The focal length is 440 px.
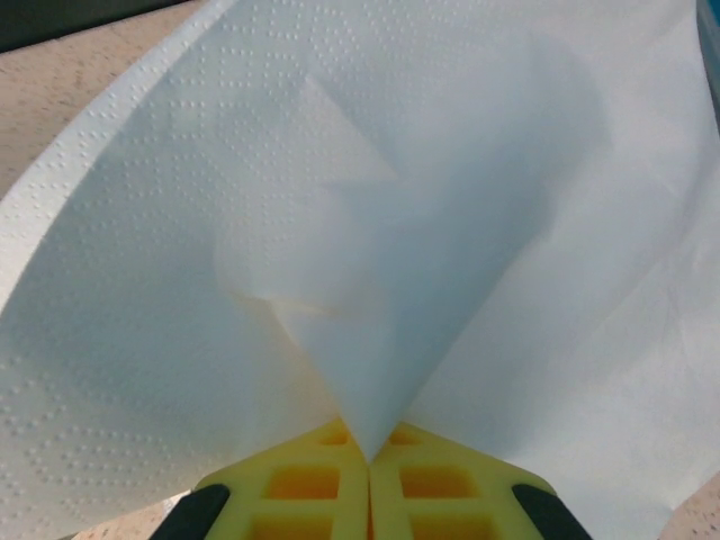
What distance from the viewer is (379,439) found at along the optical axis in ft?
0.244

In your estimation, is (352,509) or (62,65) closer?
(352,509)

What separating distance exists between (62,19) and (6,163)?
0.332ft

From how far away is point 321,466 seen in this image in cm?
7.0

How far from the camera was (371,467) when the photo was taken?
67mm

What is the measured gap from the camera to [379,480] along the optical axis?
64 mm

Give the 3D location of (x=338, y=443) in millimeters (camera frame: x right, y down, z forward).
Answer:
(-4, 29, 77)

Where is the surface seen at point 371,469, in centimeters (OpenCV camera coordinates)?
(0.2, 3.0, 6.7)

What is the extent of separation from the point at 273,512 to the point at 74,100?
32.6cm

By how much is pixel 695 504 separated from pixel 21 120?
456 mm

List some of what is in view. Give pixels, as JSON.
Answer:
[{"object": "white napkin", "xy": [371, 225]}]

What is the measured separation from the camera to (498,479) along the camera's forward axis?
0.063 meters

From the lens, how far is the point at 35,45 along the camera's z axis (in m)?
0.297

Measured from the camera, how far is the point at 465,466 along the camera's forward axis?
69 millimetres

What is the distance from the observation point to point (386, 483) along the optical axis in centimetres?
6.3

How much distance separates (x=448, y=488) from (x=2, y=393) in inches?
2.80
